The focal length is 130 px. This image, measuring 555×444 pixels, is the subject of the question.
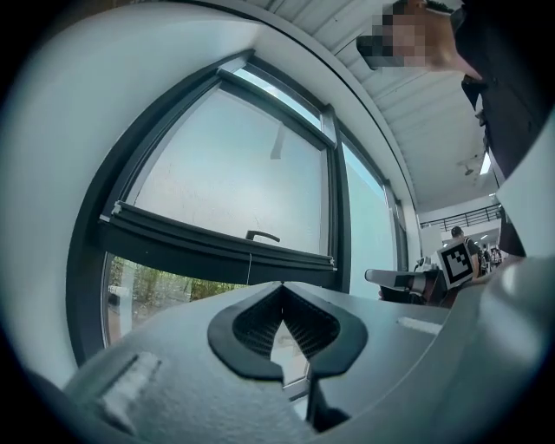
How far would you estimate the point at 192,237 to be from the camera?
10.98 inches

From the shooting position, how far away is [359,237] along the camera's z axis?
2.792 ft

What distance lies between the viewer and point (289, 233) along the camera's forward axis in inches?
20.77

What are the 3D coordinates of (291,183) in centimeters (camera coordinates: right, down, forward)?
(6.0, -15.9, 59.7)

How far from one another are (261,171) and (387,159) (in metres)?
1.937

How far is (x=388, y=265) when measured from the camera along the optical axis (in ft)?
4.093

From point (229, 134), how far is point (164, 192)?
33.5 centimetres

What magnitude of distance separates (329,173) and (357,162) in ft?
2.756

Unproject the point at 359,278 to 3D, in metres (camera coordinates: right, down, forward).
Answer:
(0.547, 0.420, 0.758)

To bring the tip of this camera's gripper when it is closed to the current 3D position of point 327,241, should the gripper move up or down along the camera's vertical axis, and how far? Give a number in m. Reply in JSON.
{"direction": "down", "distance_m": 0.062}

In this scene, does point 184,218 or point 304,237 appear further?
point 304,237

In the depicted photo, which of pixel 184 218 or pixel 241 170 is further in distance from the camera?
pixel 241 170

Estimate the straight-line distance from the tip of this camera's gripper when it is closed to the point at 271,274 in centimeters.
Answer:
29.7

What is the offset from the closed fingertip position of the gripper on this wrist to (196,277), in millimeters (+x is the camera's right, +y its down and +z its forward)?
(-208, 94, 158)

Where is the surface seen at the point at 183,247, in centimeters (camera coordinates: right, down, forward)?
(-22.4, 7.1, 26.2)

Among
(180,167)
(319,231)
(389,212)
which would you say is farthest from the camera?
(389,212)

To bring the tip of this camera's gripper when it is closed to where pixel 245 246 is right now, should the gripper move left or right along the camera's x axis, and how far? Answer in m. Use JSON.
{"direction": "left", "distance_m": 0.100}

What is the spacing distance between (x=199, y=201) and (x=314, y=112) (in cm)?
129.2

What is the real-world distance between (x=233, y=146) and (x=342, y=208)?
576mm

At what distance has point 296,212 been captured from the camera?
57.5 cm

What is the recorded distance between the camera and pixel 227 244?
12.76 inches

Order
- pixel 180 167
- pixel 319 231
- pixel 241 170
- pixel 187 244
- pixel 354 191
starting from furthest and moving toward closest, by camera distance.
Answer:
pixel 354 191, pixel 319 231, pixel 241 170, pixel 180 167, pixel 187 244

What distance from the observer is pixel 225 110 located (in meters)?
0.473

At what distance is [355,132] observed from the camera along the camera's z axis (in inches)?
48.03

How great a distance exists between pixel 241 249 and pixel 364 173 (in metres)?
1.569

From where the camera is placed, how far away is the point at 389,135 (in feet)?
3.843

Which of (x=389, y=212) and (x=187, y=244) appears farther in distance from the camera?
(x=389, y=212)
